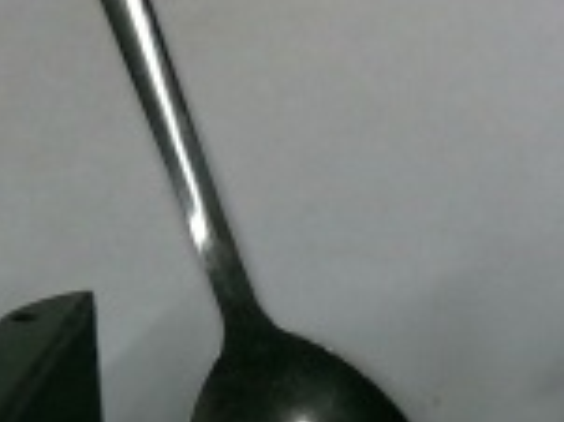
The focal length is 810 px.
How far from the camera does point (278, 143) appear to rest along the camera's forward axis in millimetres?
122

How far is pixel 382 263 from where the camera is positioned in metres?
0.120

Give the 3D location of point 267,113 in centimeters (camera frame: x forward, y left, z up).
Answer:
(12.3, 0.2, 1.4)

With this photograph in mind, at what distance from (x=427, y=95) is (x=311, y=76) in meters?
0.018

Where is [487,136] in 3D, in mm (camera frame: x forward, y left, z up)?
(123, -31, 11)

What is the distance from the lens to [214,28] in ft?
0.408

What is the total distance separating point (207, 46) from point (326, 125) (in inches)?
0.84

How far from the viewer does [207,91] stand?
0.123 m

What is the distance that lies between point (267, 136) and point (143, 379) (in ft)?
0.132

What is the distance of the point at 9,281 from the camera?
0.119 metres

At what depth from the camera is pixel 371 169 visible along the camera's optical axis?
12.2cm

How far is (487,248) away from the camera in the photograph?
0.395 ft

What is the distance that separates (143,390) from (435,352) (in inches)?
1.70

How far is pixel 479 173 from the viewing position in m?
0.122

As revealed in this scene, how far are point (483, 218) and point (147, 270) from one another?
50 millimetres

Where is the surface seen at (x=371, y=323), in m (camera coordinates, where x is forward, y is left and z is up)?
(0.119, -0.013, -0.017)

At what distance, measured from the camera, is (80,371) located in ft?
0.283

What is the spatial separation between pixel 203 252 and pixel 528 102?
5.3 cm
